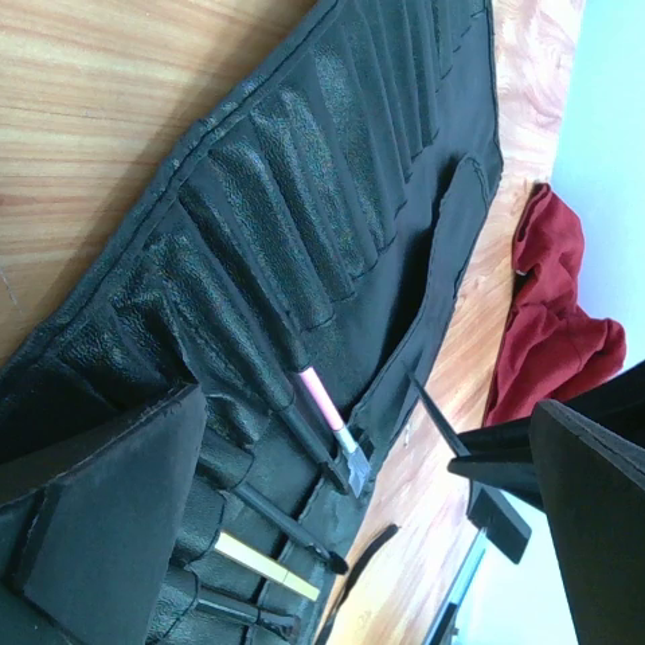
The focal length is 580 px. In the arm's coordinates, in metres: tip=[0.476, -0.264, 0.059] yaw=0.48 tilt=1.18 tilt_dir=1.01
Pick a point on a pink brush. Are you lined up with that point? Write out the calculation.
Pink brush: at (356, 460)
Spot straight below the gripper: (247, 371)
Offset right in the picture ≈ 0.076 m
Offset up in the picture ≈ -0.077 m
Picture right, in the arm's axes = (cos(yaw), sin(yaw)) = (cos(0.48), sin(0.48)) = (0.887, 0.462)
Picture up, in the arm's axes = (-sin(yaw), cos(yaw)) = (-0.462, 0.887)
Move = offset right * picture right + offset up * picture up = 0.076 * (0.887, 0.462) + (-0.077) * (-0.462, 0.887) = (0.103, -0.033) m
Target = tip + move = (0.476, -0.264) + (0.103, -0.033) = (0.579, -0.297) m
Length of the move = sqrt(0.103^2 + (-0.033)^2) = 0.108 m
Lined up (within 0.02 m)? 0.108 >= 0.02, so no
